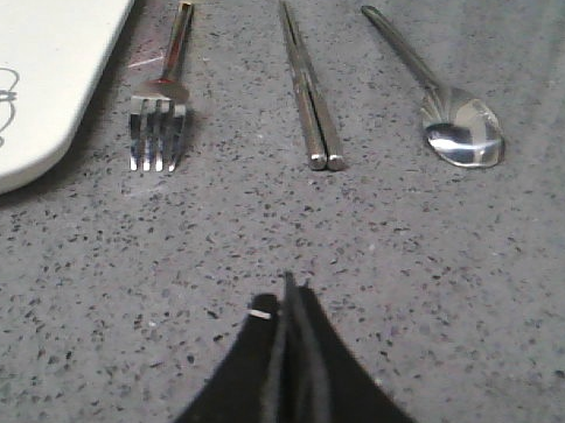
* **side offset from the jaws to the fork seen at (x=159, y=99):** 53 millimetres left
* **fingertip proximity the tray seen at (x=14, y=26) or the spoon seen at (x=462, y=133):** the spoon
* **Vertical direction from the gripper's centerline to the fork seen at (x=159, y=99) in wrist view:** up
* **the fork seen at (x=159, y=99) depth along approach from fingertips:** 139 millimetres
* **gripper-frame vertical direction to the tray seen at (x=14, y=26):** up
